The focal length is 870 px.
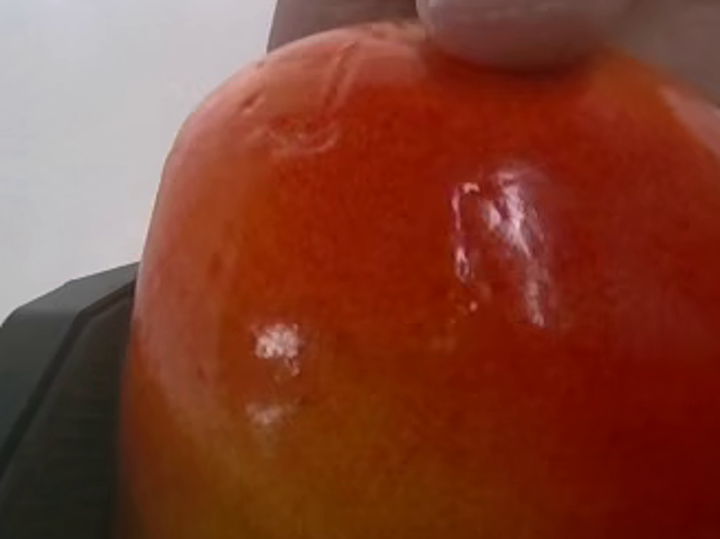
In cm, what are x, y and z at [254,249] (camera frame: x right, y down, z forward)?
(-0.8, -0.2, 6.9)

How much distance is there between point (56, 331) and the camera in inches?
3.11

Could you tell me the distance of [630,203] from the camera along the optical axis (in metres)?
0.07

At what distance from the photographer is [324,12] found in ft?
0.44

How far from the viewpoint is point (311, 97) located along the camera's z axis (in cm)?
7.3

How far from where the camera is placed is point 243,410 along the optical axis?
0.220 ft

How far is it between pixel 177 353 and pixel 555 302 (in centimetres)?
3.0

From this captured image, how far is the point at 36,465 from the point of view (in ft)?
0.23

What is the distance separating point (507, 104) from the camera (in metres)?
0.07

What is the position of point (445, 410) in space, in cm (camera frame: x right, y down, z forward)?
(0.6, 1.0, 6.4)

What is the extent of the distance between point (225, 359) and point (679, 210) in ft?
0.12

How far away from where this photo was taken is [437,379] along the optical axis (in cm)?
6.4

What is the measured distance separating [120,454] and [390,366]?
29mm

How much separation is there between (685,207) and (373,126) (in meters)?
0.03

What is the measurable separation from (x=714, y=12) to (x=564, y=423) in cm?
10.5

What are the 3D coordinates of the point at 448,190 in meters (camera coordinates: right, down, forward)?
(0.007, -0.006, 0.066)

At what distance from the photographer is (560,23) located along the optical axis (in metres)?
0.07
